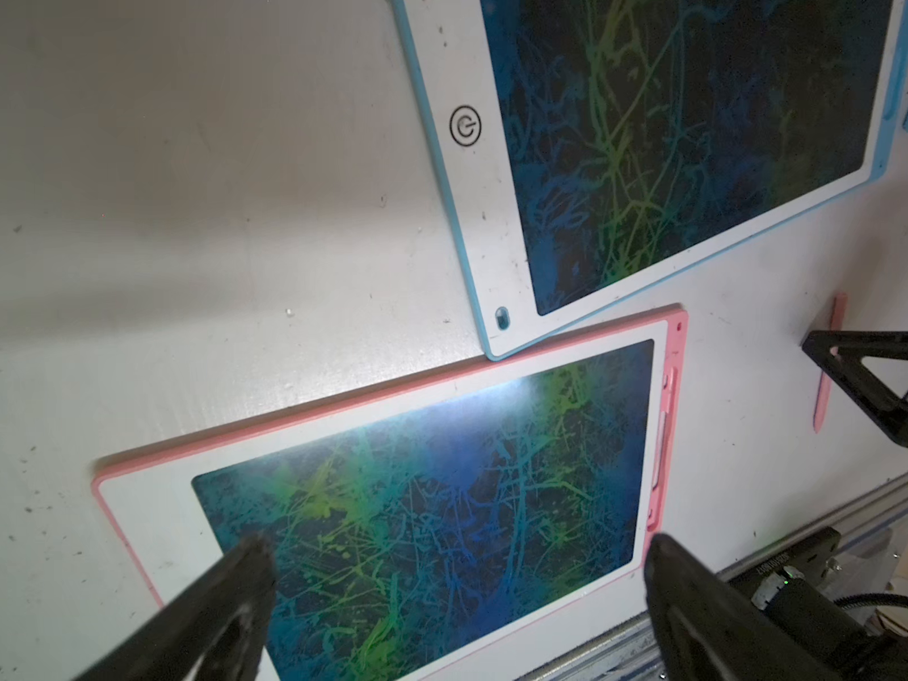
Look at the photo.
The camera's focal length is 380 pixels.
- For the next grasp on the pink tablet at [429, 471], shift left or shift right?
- left
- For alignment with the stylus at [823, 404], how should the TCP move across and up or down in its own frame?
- 306 millimeters right, 102 millimeters down
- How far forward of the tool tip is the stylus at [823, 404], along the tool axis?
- 199 millimeters
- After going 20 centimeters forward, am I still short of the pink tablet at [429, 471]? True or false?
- false
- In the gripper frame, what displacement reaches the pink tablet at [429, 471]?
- 15 millimeters left, 55 millimeters down, 82 millimeters forward
